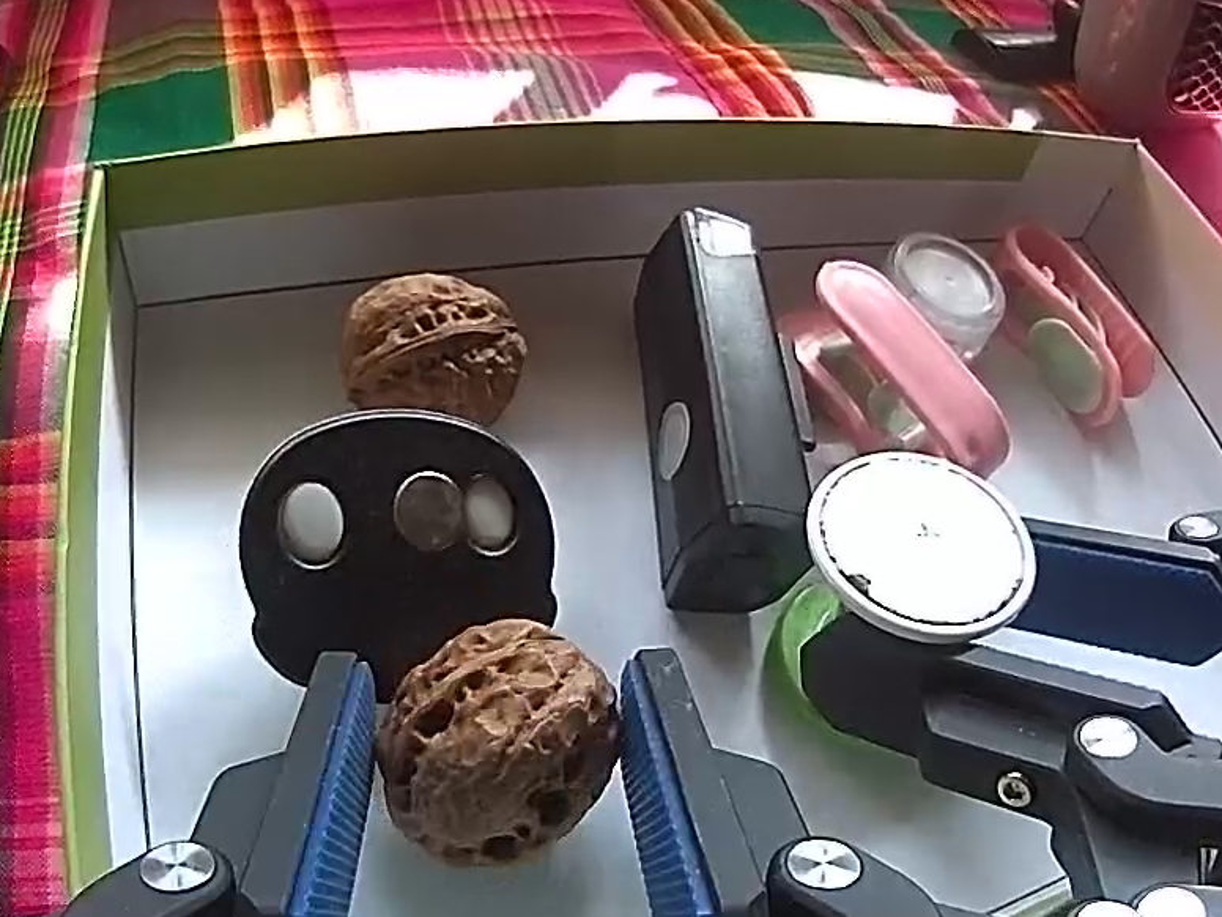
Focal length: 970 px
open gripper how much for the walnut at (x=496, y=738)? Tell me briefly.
Around 28 mm across.

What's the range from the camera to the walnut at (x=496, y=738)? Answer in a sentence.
The walnut at (x=496, y=738) sits about 106 mm away.

